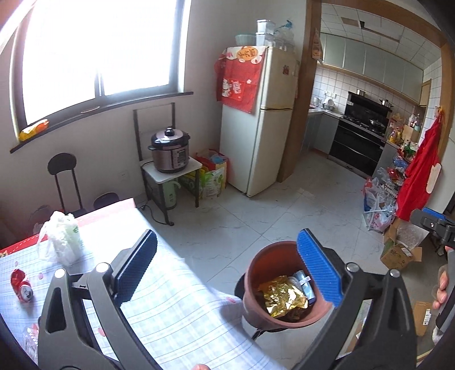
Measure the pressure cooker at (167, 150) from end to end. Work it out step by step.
Actual span ≈ 32.1 cm
Opposite edges: (167, 173), (169, 126)
Span in the image = √((169 − 167)² + (173 − 126)²) = 47 px
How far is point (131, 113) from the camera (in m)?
1.085
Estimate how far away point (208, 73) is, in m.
1.348
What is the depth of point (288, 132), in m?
1.686
